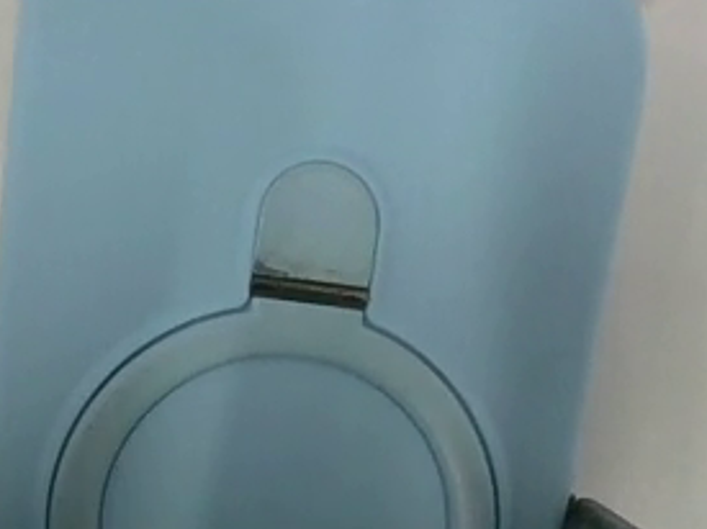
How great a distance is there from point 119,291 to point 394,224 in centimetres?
3.3

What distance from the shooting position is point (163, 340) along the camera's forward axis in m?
0.128

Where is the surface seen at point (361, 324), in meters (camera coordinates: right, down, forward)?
(0.001, 0.007, 0.131)

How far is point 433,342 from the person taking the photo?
13.3cm

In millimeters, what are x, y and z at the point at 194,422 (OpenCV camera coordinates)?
(-19, 19, 128)

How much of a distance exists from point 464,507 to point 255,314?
0.113 feet

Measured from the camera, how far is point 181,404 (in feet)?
0.418

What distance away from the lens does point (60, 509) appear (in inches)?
4.92

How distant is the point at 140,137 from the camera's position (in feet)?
0.421

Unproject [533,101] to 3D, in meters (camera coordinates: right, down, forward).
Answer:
(0.021, -0.019, 0.136)

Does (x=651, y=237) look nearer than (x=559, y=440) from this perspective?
No

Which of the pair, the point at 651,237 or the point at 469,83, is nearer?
the point at 469,83

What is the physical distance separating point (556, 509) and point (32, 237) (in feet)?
0.232

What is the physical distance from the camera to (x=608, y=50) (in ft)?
0.450

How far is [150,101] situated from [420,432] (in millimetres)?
50

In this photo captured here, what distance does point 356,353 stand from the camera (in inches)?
5.16

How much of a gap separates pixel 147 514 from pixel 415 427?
33 mm

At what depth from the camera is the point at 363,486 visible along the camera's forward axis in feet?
0.430

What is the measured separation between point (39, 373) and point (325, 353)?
0.109ft

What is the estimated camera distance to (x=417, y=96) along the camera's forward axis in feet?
0.437
